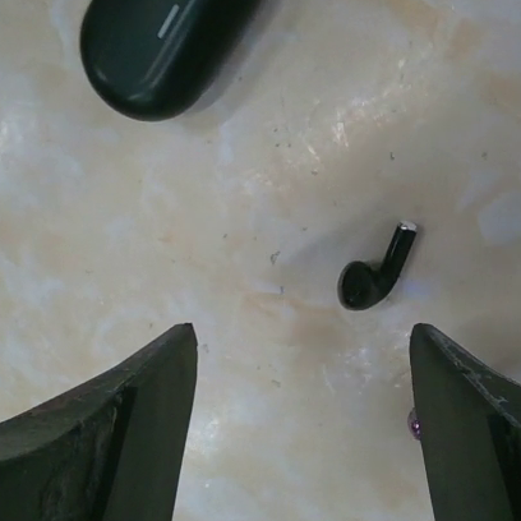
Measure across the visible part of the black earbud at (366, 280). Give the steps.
Real span ≈ 2.7 cm
Opposite edges: (341, 301), (411, 244)
Span in the image = √((411 − 341)² + (301 − 244)²) = 90 px
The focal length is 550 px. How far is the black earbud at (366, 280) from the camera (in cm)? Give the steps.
Depth = focal length × real span ÷ span in the image = 550 × 2.7 ÷ 90 = 16.5 cm
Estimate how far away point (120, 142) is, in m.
0.185
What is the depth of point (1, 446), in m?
0.068
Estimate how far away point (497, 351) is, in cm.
17.0
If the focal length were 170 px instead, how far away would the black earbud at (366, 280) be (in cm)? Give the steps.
Depth = focal length × real span ÷ span in the image = 170 × 2.7 ÷ 90 = 5.1 cm
